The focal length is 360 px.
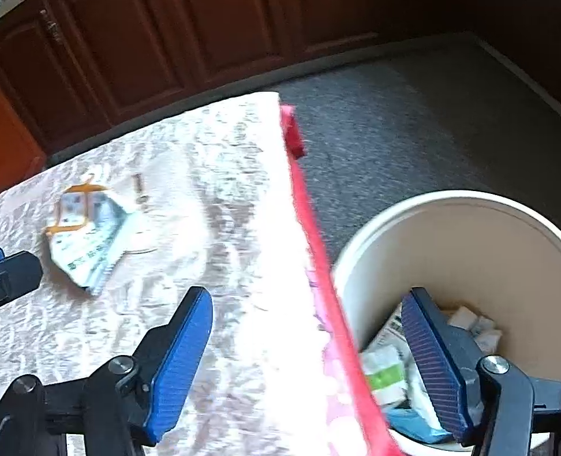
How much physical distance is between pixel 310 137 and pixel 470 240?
0.850 meters

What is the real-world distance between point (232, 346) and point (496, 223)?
0.301 m

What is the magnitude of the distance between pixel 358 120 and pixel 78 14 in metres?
1.087

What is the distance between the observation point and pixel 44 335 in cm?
25.2

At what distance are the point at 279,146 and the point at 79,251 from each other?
0.668ft

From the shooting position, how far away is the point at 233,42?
1188 millimetres

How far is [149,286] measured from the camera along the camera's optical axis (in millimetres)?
257

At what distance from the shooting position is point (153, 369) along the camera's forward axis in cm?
7.8

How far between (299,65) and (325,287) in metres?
1.258

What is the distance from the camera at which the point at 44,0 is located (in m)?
0.871

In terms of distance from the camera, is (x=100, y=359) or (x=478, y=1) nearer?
(x=100, y=359)

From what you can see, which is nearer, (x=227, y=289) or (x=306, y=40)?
(x=227, y=289)

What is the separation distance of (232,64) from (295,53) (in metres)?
0.251

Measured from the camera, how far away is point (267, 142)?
315mm

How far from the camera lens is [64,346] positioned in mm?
239

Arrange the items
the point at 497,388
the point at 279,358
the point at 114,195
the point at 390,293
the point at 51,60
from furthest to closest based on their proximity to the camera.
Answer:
the point at 51,60, the point at 390,293, the point at 114,195, the point at 279,358, the point at 497,388

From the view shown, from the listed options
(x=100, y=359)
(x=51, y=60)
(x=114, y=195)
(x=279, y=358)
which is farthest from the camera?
(x=51, y=60)

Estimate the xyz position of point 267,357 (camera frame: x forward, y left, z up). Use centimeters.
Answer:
(19.3, 0.8, -7.3)

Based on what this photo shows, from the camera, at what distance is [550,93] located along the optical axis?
921 mm

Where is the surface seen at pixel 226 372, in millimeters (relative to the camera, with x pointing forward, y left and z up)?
(193, 32, -83)

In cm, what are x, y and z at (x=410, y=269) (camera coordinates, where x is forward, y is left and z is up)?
(42.6, -16.2, -5.4)

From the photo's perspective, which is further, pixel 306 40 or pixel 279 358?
pixel 306 40

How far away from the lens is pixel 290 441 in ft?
0.483
